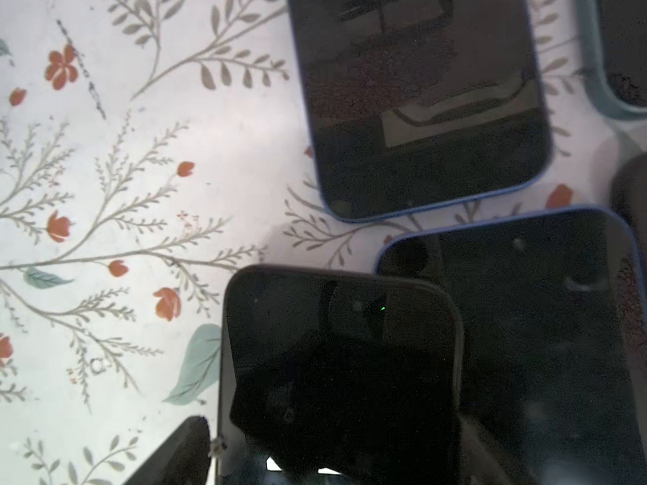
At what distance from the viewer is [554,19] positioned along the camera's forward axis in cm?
10.3

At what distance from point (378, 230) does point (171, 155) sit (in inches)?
3.18

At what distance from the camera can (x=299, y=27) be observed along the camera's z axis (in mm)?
112

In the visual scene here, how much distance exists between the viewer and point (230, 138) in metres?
0.123

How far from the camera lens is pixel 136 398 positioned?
0.411ft

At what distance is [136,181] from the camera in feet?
0.424

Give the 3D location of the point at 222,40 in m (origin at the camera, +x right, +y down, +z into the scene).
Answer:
(-0.037, -0.070, 0.125)

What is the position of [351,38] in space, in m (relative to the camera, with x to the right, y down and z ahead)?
(0.009, -0.061, 0.108)

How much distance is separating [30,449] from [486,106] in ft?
0.670

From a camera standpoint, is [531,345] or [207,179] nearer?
[531,345]

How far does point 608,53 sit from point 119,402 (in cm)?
19.3

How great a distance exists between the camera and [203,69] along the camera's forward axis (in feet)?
0.413

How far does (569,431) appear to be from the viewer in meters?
0.091

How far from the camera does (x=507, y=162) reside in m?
0.098

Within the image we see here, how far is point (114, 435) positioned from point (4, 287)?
0.073m

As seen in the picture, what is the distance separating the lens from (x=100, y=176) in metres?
0.133

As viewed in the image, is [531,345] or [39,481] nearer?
[531,345]

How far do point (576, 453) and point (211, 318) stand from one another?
11.8 centimetres

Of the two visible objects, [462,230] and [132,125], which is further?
[132,125]

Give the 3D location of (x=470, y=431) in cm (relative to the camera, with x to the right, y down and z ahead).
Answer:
(3.7, 4.5, 8.3)

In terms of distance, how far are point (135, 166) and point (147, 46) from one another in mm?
44
